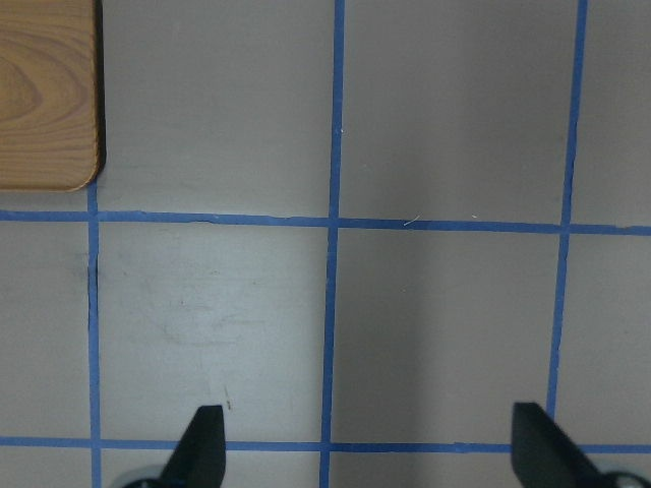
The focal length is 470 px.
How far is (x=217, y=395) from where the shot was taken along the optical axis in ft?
1.613

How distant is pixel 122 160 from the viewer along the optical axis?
46.8 cm

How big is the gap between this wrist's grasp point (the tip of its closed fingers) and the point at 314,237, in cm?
32.7

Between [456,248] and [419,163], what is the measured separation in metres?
0.096

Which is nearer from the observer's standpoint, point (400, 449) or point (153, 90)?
point (153, 90)

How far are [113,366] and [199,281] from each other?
12.7 centimetres

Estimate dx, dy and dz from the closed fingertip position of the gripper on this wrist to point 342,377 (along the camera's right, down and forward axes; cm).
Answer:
(0.1, 8.3, 33.3)

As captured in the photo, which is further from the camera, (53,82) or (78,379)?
(78,379)

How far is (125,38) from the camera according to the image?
0.457m

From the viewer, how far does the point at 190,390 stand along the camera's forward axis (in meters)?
0.490

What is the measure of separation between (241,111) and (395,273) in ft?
0.740

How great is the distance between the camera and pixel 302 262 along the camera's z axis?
48.2 centimetres

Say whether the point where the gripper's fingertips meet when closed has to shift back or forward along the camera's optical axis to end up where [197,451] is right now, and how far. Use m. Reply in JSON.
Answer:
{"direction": "back", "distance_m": 0.041}

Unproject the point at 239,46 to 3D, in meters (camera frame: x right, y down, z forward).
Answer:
(-0.089, -0.193, 0.461)

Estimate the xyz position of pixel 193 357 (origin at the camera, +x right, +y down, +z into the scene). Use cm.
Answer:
(-14.1, 11.9, 48.7)

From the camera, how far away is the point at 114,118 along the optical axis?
0.464 metres

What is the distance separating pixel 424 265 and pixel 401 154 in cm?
11.7

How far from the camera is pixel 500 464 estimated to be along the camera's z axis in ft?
1.665

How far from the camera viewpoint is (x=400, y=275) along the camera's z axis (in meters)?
0.486

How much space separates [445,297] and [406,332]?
5.5 cm

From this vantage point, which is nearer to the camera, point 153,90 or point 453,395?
point 153,90

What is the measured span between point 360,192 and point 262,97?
0.445 feet

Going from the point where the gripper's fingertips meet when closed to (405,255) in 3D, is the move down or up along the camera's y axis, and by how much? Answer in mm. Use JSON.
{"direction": "up", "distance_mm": 45}

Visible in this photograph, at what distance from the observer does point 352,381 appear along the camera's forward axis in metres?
0.494

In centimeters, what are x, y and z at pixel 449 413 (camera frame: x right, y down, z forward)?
(12.7, 18.1, 50.1)
